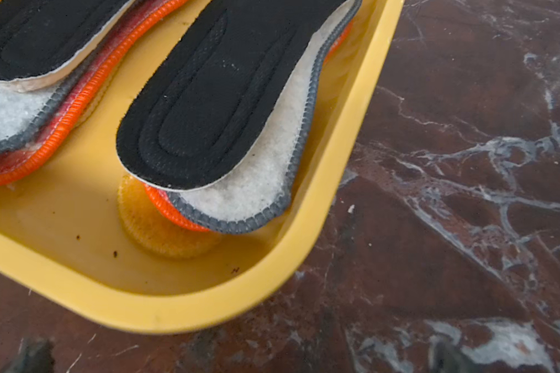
Left or right: which way must the jaws travel to line up with the black insole at <195, 118>?
Left.
Tell me whether the jaws would still fall short of the black insole at <195, 118> once pushed 1.6 inches along their axis.
Yep.
camera view, up or down, to get the fingers pointed at the black insole at <195, 118>
Up.
